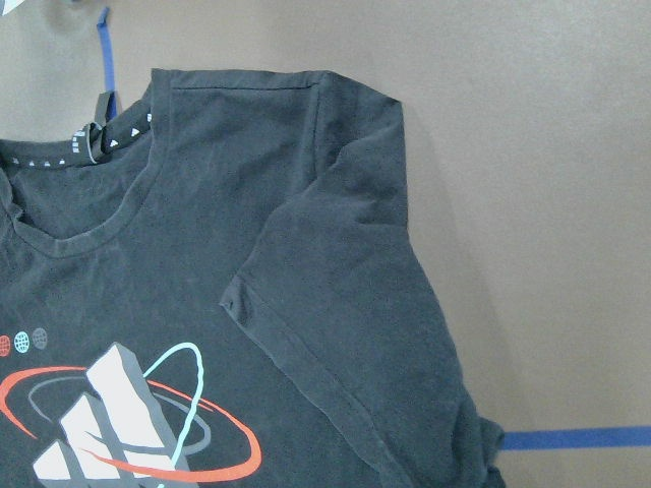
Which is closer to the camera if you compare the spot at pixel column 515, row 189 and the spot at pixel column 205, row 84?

the spot at pixel column 515, row 189

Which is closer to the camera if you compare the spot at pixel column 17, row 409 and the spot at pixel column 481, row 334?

the spot at pixel column 481, row 334

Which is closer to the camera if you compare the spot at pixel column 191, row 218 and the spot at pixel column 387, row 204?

the spot at pixel column 387, row 204

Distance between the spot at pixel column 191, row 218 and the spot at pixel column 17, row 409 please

about 231 mm

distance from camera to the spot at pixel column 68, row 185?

about 389 mm

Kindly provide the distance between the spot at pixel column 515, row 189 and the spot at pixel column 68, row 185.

about 344 mm

